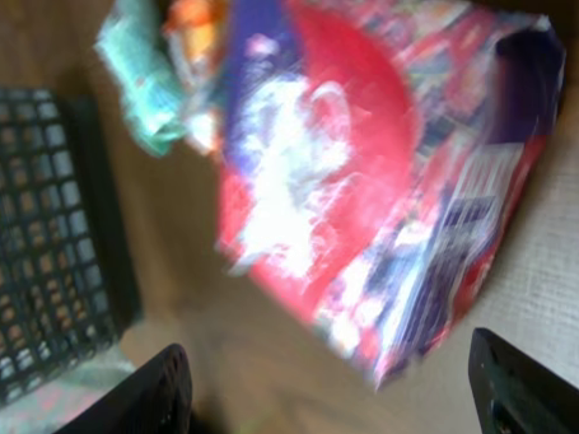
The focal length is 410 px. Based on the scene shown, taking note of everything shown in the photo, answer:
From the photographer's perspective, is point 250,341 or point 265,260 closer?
point 265,260

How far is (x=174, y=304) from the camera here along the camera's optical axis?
1.553 feet

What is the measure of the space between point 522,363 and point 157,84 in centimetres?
28.0

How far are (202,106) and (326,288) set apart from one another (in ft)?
0.379

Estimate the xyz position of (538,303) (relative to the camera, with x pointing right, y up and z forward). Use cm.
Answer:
(9.1, -3.2, 14.4)

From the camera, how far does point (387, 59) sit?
10.3 cm

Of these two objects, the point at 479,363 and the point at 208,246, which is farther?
the point at 208,246

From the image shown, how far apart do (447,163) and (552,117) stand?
50 mm

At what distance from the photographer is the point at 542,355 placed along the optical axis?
0.484 ft

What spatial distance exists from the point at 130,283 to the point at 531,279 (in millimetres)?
542

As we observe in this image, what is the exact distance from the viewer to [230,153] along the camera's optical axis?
0.507 feet

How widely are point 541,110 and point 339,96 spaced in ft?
0.188

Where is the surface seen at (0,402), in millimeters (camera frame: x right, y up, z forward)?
(-332, -214, 495)

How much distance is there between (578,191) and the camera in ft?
0.410

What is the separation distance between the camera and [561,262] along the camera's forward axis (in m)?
0.134

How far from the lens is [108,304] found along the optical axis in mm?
566

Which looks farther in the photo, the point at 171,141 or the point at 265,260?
the point at 171,141

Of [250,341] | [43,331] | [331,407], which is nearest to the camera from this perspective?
[331,407]

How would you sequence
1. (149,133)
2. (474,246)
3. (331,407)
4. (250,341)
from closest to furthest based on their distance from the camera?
1. (474,246)
2. (331,407)
3. (149,133)
4. (250,341)

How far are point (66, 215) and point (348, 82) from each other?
1.614 ft

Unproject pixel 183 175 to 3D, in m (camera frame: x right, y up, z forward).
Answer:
(-0.090, 0.036, 0.361)

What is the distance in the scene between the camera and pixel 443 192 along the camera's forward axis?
100mm

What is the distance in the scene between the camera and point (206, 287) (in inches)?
15.23
